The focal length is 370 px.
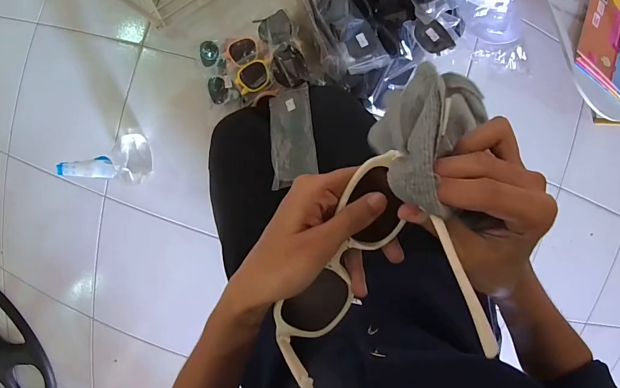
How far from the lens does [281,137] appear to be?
526 millimetres

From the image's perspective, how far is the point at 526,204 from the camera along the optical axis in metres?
0.157

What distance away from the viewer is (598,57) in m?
0.482

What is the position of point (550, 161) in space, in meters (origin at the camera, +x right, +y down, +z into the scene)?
(0.506, -0.063, 0.655)

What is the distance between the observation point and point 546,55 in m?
0.609

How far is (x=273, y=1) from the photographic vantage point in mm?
573

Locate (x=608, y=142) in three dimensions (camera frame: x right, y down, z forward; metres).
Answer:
(0.702, -0.112, 0.653)

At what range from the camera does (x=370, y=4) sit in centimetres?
51.2

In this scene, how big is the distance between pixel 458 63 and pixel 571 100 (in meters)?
0.294

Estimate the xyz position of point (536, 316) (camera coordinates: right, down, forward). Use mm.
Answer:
(158, 89, 214)

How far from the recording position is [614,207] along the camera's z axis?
0.679 metres

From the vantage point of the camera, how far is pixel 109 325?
0.696m

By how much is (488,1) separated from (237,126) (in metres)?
0.498

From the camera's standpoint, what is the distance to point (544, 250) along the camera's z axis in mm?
694
